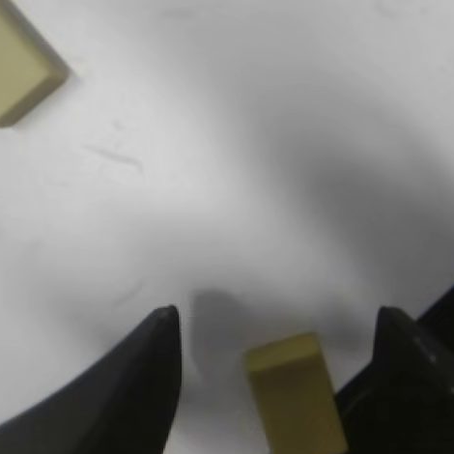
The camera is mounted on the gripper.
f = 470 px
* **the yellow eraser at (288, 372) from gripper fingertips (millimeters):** 17
